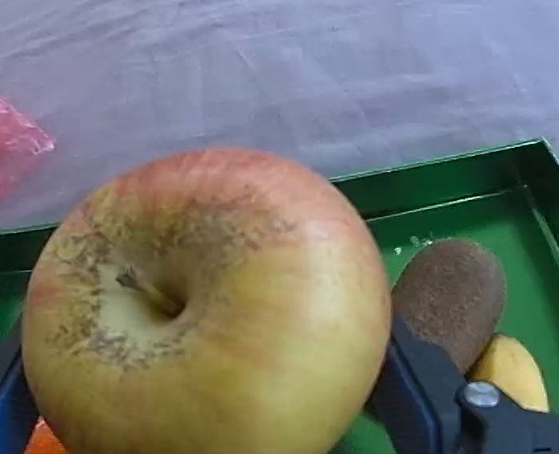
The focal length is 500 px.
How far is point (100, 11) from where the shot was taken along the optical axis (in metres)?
0.389

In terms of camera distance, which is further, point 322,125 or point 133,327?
point 322,125

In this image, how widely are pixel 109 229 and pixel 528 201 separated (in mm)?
213

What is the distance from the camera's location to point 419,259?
188mm

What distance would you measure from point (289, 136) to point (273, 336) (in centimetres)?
20.6

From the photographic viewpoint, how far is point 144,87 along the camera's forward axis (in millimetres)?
307

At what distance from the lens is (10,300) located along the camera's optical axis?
0.729 feet

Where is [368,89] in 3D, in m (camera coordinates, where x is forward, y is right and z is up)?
(0.281, 0.054, 0.079)

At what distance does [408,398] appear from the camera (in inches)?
3.29

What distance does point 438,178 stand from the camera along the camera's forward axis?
221 mm

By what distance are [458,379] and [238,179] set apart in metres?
0.055

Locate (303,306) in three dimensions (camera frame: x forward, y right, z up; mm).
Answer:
(72, 4, -12)

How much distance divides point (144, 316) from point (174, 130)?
8.56 inches

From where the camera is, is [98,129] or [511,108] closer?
[511,108]

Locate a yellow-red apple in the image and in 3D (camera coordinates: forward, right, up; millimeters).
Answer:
[204, 324], at (71, -11, -14)

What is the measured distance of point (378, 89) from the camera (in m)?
0.280

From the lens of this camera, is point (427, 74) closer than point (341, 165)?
No

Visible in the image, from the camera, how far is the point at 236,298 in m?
0.072
